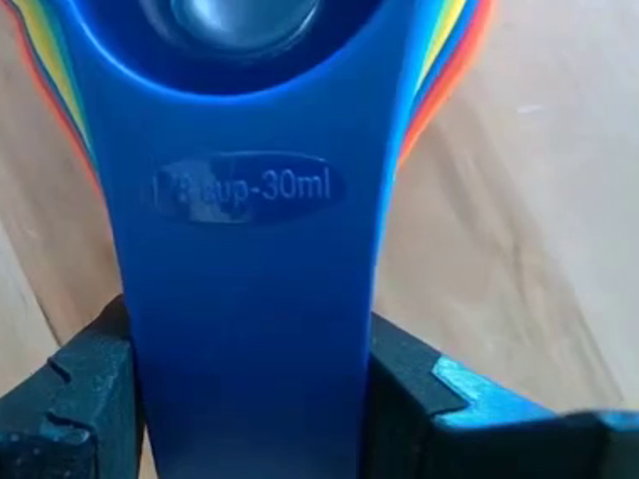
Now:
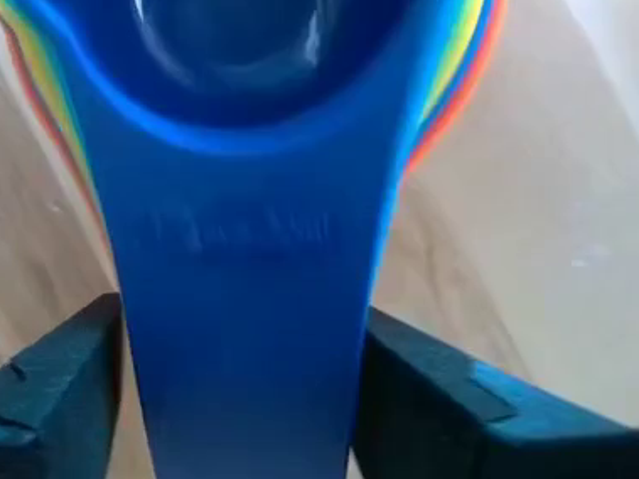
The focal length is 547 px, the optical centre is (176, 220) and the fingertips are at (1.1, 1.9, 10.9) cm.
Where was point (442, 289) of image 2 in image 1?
[527, 287]
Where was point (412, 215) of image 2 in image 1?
[499, 212]
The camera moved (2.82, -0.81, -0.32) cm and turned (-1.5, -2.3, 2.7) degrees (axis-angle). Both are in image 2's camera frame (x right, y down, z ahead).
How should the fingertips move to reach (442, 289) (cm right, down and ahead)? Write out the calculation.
Match in image 1: (527, 287)
Lens distortion: small
With the camera's turn undone = (527, 287) rotated by (1.5, 2.3, -2.7) degrees = (560, 257)
Disparity in x = 560 - 442 = 118 px
Pixels from centre = 560 - 176 = 384 px
Depth = (focal length * move right - pixels from centre * move ahead) / disparity = (547 * 2.82 - 384 * (-0.32)) / 118 = (1542.54 - (-122.88)) / 118 = 1665.42 / 118 = 14.1 cm
Right of the camera = (x - centre x) * depth / focal length = (442 - 176) * 14.1 / 547 = 6.9 cm
Down from the camera = (y - centre y) * depth / focal length = (289 - 220) * 14.1 / 547 = 1.8 cm
From the fingertips = (right, down, depth) - fingertips = (6.9, 1.8, 14.1) - (1.1, 1.9, 10.9) = (5.8, -0.1, 3.2) cm
Is that point where the fingertips would close? no
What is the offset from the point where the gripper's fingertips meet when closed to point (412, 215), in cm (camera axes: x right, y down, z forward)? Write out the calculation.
Match in image 1: (499, 212)
Lens distortion: small
With the camera's turn undone = (499, 212) rotated by (1.5, 2.3, -2.7) degrees = (529, 181)
Disparity in x = 529 - 412 = 117 px
Pixels from centre = 529 - 176 = 353 px
Depth = (focal length * move right - pixels from centre * move ahead) / disparity = (547 * 2.82 - 353 * (-0.32)) / 117 = (1542.54 - (-112.96)) / 117 = 1655.5 / 117 = 14.1 cm
Right of the camera = (x - centre x) * depth / focal length = (412 - 176) * 14.1 / 547 = 6.1 cm
Down from the camera = (y - centre y) * depth / focal length = (215 - 220) * 14.1 / 547 = -0.1 cm
From the fingertips = (right, down, depth) - fingertips = (6.1, -0.1, 14.1) - (1.1, 1.9, 10.9) = (5.0, -2.0, 3.2) cm
Is that point where the fingertips would close? no
